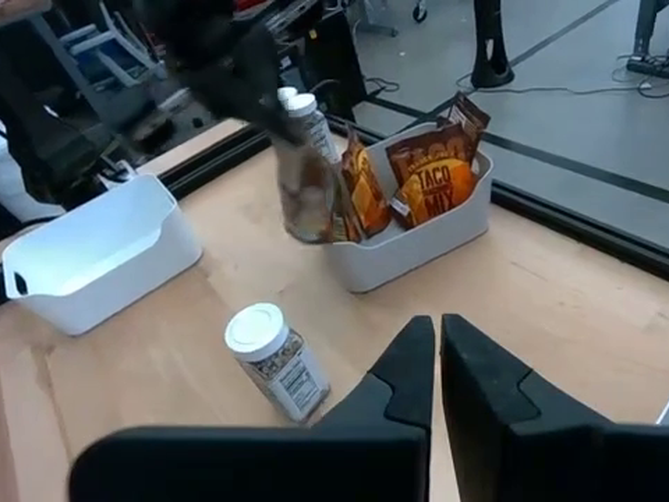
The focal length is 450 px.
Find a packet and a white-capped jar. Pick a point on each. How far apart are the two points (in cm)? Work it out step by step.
Packet: at (371, 211), depth ≈ 50.4 cm
White-capped jar: at (272, 353), depth ≈ 32.2 cm
Difference in the image plane ≈ 13.4 cm
Depth difference = 50.4 − 32.2 = 18.2 cm
Distance = √(difference in the image plane² + depth difference²) = √(13.4² + 18.2²) = 22.6 cm
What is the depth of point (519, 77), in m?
2.577
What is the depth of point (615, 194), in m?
1.707
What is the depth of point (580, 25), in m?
2.889
